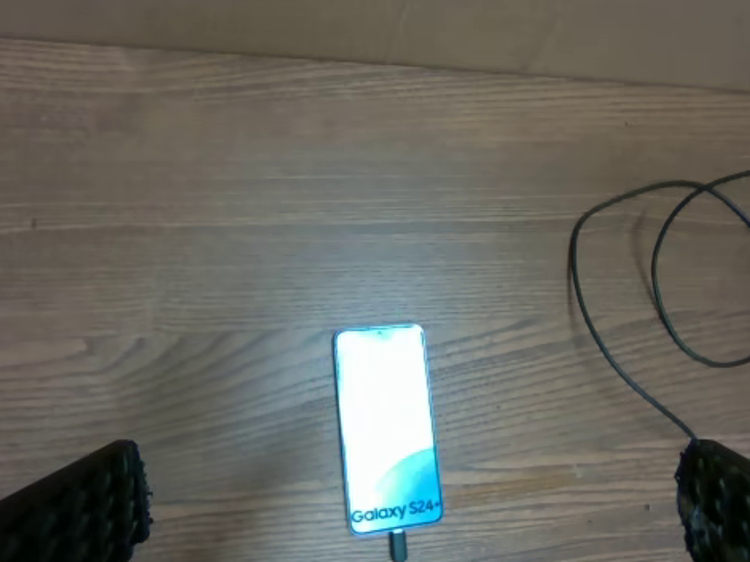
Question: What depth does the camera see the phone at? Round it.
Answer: 0.42m

